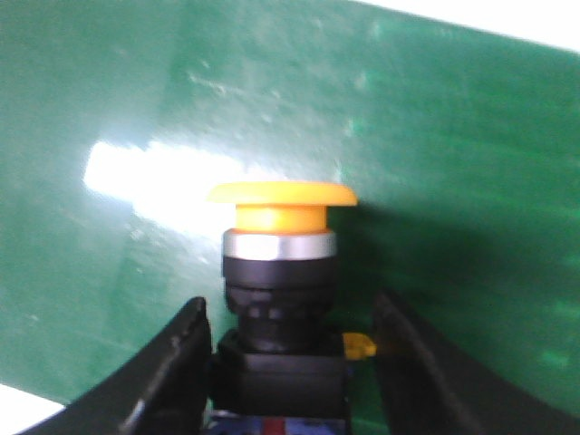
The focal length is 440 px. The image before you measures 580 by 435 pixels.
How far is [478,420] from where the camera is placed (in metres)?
0.06

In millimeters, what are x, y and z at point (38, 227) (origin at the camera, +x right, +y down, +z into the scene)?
(-78, 6, 136)

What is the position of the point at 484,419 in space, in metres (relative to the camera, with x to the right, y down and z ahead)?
(0.027, 0.030, 0.063)

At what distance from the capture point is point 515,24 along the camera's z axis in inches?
5.16

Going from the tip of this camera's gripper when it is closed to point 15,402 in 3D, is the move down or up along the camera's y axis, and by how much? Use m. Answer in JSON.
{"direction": "down", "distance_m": 0.028}

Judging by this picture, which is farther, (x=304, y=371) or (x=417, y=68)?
(x=417, y=68)

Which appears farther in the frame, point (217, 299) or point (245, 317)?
point (217, 299)

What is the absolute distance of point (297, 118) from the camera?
13.3 centimetres

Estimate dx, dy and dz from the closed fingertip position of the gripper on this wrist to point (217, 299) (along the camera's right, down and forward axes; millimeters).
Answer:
(-23, -4, 17)

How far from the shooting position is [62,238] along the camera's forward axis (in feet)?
0.45

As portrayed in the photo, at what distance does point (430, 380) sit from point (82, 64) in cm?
12.9

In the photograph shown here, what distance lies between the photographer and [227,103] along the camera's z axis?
134mm

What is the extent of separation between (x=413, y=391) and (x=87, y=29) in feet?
0.44

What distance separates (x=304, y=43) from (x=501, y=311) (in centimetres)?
9.7

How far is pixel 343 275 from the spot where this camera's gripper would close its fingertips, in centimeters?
2.3

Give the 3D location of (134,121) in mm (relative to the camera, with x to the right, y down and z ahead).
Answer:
(-48, -26, 136)

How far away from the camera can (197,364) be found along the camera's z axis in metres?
0.10

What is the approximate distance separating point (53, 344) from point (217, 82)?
94 millimetres

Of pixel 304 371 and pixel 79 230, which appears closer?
pixel 304 371

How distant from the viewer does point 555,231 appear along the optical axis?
12.8 centimetres

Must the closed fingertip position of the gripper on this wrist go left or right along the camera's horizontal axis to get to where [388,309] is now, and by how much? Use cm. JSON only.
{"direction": "right", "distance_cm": 2.1}

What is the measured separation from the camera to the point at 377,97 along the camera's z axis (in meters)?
0.13

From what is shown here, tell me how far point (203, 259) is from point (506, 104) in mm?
100

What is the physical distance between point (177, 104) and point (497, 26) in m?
0.10

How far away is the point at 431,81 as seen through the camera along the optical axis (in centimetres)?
13.1
